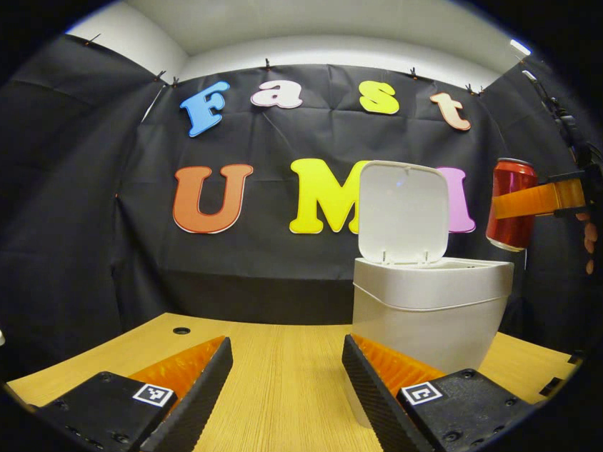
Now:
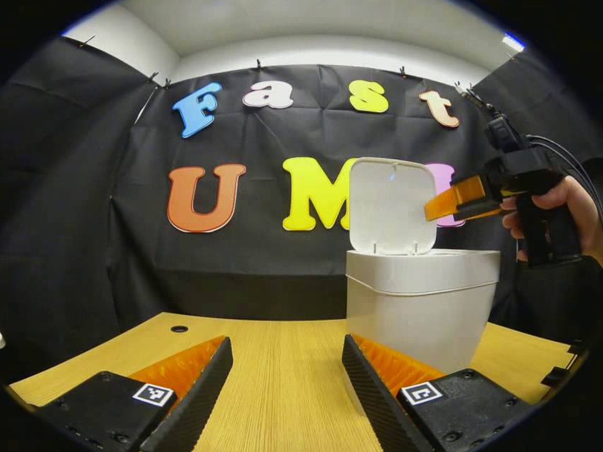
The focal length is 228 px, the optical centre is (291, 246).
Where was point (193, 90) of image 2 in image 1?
[201, 88]
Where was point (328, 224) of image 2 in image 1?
[336, 228]
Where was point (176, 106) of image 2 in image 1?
[184, 104]
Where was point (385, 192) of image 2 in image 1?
[396, 197]
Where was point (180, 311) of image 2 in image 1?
[183, 312]
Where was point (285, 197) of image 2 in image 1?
[292, 199]
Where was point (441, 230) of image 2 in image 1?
[452, 237]
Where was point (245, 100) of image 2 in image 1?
[253, 99]
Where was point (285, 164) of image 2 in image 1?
[293, 165]
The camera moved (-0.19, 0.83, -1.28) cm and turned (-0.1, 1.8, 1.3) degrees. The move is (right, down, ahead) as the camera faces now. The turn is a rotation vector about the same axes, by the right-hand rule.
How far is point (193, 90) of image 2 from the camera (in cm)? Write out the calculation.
Same point in image 1: (201, 88)
Lens distortion: too large to triangulate
Depth ~ 70.1 cm
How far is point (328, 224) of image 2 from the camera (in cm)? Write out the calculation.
Same point in image 1: (336, 228)
Lens distortion: small
Without the rotation = (336, 228) rotated by (0.1, -1.8, -1.3) degrees = (328, 227)
Disparity in y = 227 - 224 = 3 px, too small to triangulate
Depth ~ 70.6 cm
